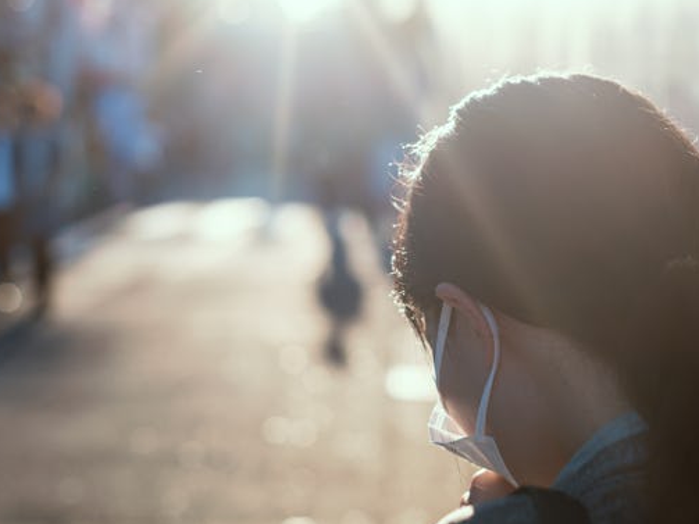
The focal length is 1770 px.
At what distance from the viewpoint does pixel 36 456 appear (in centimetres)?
852

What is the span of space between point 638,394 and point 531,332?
0.41 ft

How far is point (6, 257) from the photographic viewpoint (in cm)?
1640

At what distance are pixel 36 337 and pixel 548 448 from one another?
11.8 metres

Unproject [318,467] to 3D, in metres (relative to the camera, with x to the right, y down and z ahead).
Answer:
(-0.14, 0.96, 8.28)

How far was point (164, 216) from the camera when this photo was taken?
31.3 m

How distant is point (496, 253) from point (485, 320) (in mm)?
73

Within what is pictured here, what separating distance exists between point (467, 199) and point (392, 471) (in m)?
6.49

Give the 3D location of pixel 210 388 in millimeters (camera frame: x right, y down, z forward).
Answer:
(-836, 761, 10658)

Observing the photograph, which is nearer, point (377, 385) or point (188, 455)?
point (188, 455)

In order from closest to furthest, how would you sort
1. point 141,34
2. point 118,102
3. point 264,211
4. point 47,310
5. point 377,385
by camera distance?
point 377,385 → point 47,310 → point 264,211 → point 118,102 → point 141,34

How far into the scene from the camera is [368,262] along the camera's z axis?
20033 millimetres

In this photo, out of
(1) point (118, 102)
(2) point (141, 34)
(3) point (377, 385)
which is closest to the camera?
(3) point (377, 385)

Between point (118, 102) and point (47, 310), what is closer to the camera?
point (47, 310)

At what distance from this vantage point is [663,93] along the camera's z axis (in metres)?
6.42

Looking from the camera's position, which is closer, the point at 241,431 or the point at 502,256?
the point at 502,256

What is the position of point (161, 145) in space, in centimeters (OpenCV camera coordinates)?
(-528, -328, 4993)

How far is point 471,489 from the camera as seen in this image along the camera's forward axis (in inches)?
79.2

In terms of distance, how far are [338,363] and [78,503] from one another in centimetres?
450

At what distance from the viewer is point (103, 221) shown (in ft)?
98.0

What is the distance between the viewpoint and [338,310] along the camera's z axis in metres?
15.2

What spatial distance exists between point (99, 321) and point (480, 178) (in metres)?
12.9

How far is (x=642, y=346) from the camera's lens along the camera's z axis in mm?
1705
